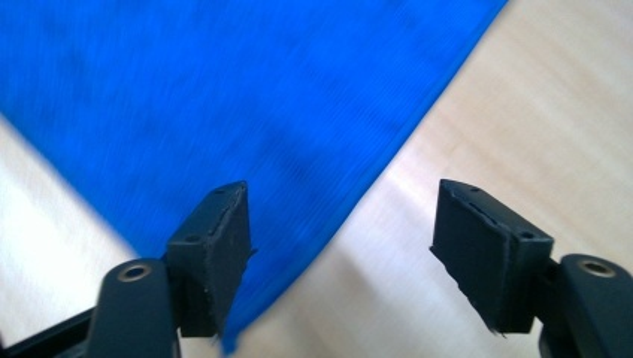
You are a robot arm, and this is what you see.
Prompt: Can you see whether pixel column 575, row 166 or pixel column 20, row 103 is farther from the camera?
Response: Pixel column 575, row 166.

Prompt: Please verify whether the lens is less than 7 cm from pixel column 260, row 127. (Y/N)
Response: N.

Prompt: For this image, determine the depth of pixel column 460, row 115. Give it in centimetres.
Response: 17.2 cm.

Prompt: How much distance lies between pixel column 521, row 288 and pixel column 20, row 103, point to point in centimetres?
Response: 18.3 cm.

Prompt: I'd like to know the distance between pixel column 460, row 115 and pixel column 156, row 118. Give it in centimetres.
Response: 14.7 cm.

